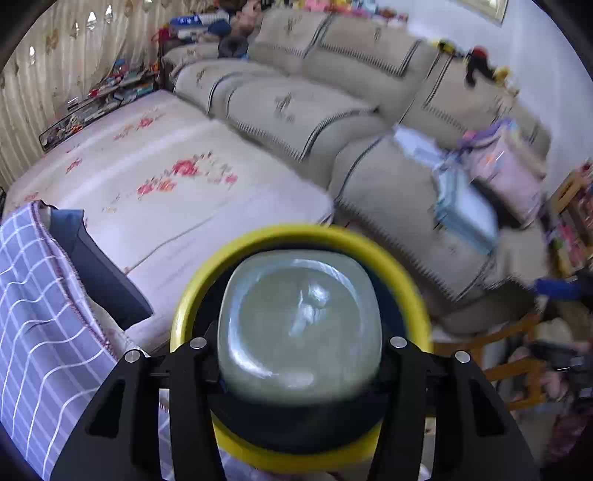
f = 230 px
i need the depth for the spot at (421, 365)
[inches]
2.4 in
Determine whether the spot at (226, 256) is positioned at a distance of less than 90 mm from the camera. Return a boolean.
false
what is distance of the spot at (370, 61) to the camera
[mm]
902 mm
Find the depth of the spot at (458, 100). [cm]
72.0 cm
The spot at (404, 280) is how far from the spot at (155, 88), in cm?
235.0 cm
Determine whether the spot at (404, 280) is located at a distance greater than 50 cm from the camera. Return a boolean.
false
